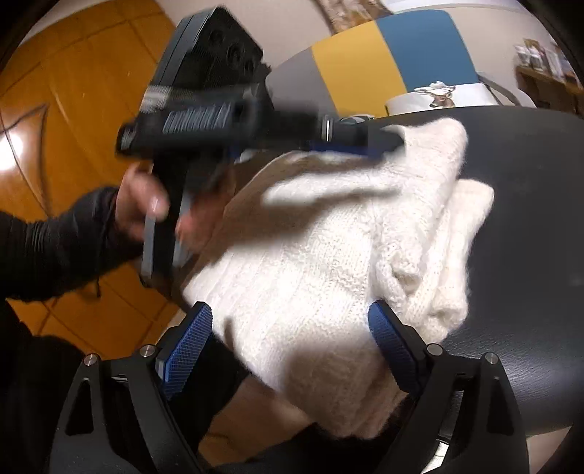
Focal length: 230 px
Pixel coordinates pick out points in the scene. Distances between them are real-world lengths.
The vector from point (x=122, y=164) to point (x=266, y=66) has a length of 109 cm.
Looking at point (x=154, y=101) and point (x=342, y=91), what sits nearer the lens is point (x=154, y=101).
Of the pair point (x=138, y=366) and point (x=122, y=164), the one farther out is point (x=122, y=164).
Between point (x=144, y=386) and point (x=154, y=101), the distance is 15 cm.
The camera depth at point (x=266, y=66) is 115 cm.
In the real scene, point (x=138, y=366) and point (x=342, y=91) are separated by 122 cm, point to point.
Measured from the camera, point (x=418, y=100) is 63 cm away.
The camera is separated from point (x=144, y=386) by 5 cm.
